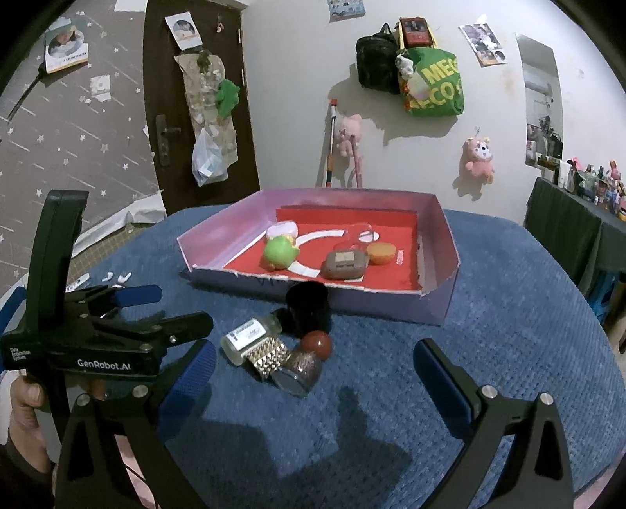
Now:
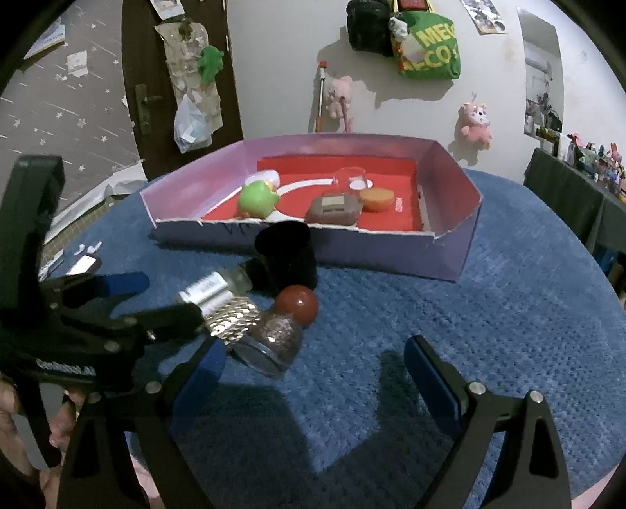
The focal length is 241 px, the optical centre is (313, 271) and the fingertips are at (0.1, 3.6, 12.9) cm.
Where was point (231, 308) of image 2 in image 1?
[267, 347]
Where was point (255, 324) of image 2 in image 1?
[288, 359]
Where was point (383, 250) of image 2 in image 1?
[382, 304]
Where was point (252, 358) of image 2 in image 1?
[285, 383]
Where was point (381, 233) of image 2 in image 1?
[381, 292]
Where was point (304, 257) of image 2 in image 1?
[323, 311]
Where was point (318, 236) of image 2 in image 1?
[333, 292]
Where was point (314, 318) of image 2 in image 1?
[330, 354]
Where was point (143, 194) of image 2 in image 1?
[179, 239]
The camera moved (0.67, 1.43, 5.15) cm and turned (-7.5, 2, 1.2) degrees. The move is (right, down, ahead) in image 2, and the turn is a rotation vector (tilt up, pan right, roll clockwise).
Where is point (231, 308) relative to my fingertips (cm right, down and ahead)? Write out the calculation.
Same point in image 1: (267, 347)
Lens distortion: small
With the camera's turn undone = (267, 347) rotated by (7.5, -2, -1.2) degrees = (261, 315)
Parallax in x = 261 − 231 = 30 px
Pixels from centre = 261 − 313 = -52 px
Depth = (focal length × move right − pixels from centre × move ahead) / parallax = (241 × 0.67 − (-52) × 5.15) / 30 = (161.47 − (-267.8)) / 30 = 429.27 / 30 = 14.3 cm
Right of the camera ≈ -5.2 cm
Down from the camera ≈ 2.3 cm
From the fingertips = (right, down, depth) − fingertips = (-5.2, 2.3, 14.3) − (0.1, 3.6, 12.9) = (-5.3, -1.3, 1.4) cm
If I closed now, would that point be between the fingertips? no
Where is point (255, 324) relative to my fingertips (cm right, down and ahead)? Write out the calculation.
Same point in image 1: (288, 359)
Lens distortion: small
With the camera's turn undone = (288, 359) rotated by (7.5, -2, -1.2) degrees = (282, 326)
Parallax in x = 282 − 255 = 27 px
Pixels from centre = 282 − 313 = -31 px
Depth = (focal length × move right − pixels from centre × move ahead) / parallax = (241 × 0.67 − (-31) × 5.15) / 27 = (161.47 − (-159.65)) / 27 = 321.12 / 27 = 11.9 cm
Right of the camera ≈ -3.0 cm
Down from the camera ≈ 2.7 cm
From the fingertips = (right, down, depth) − fingertips = (-3.0, 2.7, 11.9) − (0.1, 3.6, 12.9) = (-3.1, -0.9, -1.0) cm
If I closed now, would that point be between the fingertips? maybe
